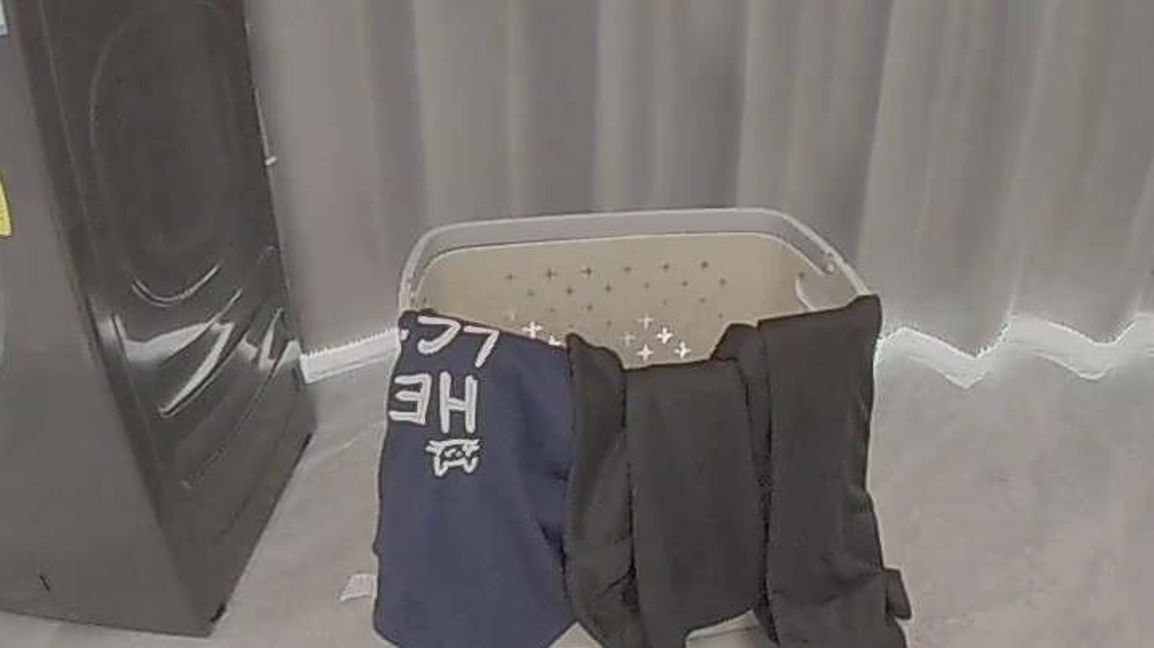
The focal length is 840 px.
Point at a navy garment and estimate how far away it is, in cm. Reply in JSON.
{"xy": [477, 405], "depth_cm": 57.4}
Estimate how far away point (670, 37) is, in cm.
104.6
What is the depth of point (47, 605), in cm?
75.2
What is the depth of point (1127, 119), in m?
1.071
